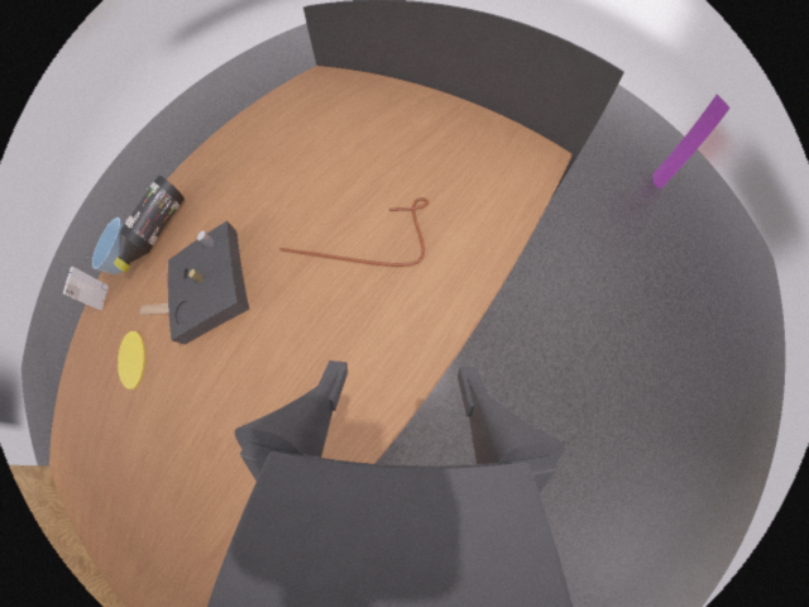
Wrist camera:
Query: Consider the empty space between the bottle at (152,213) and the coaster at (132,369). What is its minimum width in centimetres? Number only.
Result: 10
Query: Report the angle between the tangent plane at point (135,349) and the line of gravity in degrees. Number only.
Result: 89
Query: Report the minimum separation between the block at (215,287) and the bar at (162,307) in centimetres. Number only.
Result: 1
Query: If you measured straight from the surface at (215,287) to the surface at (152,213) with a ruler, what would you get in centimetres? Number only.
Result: 21
